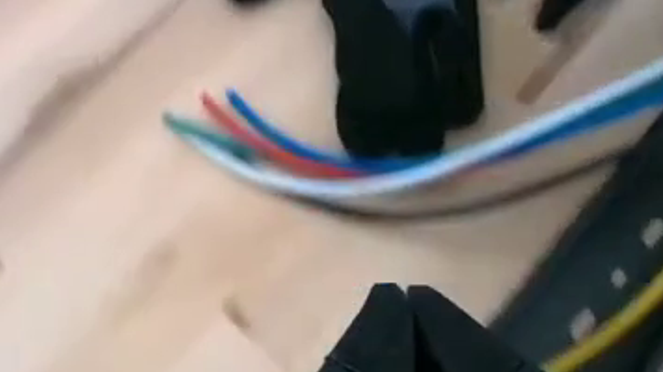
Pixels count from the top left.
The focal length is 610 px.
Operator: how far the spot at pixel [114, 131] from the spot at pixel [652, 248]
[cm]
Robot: 24.6 cm
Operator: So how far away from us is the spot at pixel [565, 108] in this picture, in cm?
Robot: 27.4 cm
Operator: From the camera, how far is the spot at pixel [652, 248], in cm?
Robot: 24.2 cm
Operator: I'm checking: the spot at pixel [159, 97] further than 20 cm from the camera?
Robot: Yes
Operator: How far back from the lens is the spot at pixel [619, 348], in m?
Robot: 0.227 m
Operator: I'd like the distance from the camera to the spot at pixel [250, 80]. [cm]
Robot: 29.6 cm
